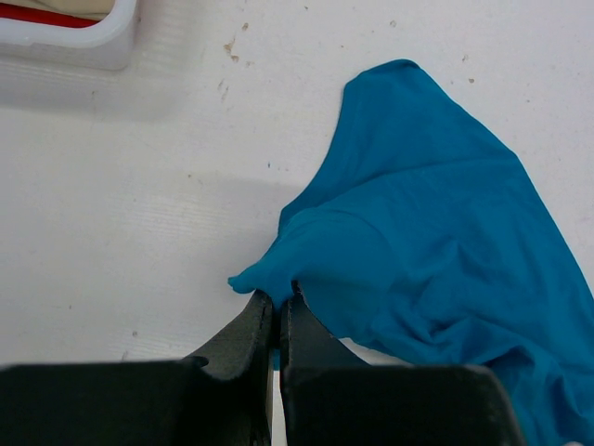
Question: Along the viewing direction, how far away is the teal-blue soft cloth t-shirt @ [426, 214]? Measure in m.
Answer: 0.370m

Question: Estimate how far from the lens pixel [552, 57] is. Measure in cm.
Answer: 41.8cm

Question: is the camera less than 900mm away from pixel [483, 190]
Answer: Yes

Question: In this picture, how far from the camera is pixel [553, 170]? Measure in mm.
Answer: 398mm

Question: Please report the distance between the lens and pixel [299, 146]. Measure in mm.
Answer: 367mm

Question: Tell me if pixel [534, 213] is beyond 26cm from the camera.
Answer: Yes

